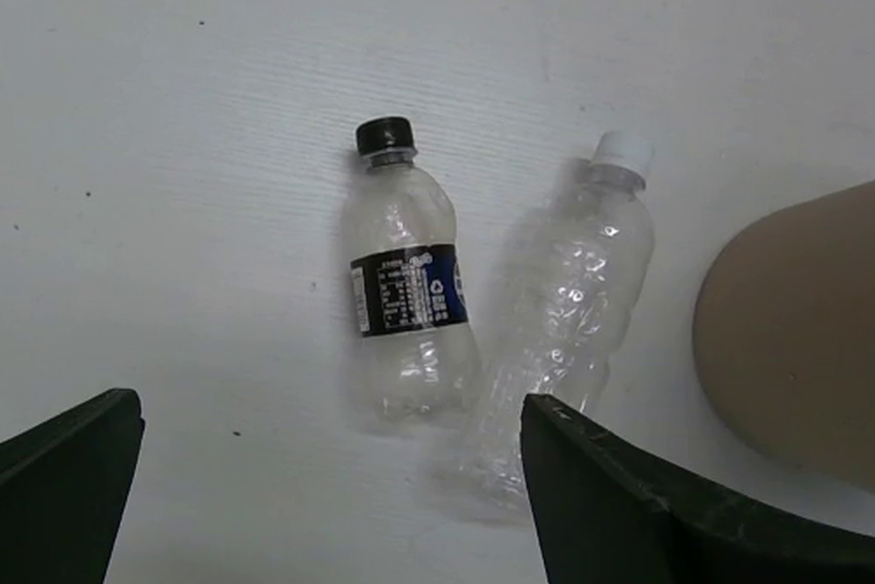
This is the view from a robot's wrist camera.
The left/right gap between the gripper fingers and the dark label at (408, 290) measures 1.3 inches right.
Relative to the end effector, the bottle at (420, 359) falls on the right.
With respect to the gripper tips, the lateral displacement of the white cap at (626, 150) is 5.9 inches right.
